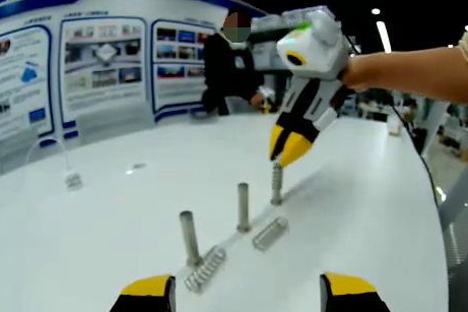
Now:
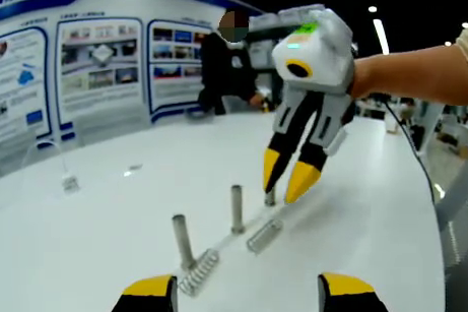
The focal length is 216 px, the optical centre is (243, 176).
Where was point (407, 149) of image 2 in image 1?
[410, 150]
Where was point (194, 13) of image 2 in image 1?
[197, 14]
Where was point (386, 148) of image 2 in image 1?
[388, 150]
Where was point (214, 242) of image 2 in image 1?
[220, 239]
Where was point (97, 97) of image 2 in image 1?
[101, 96]
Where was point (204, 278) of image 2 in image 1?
[210, 275]
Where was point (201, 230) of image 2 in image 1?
[207, 227]
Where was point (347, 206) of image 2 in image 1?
[351, 206]
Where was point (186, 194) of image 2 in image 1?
[190, 193]
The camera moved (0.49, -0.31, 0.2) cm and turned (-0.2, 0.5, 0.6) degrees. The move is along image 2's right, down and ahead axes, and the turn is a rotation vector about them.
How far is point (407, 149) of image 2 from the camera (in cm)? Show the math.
Match in image 1: (410, 150)
Lens distortion: too large to triangulate
Depth by eye: about 60.3 cm
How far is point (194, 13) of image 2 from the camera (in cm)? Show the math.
Match in image 1: (197, 14)
Lens distortion: too large to triangulate
Depth by eye: about 210.3 cm
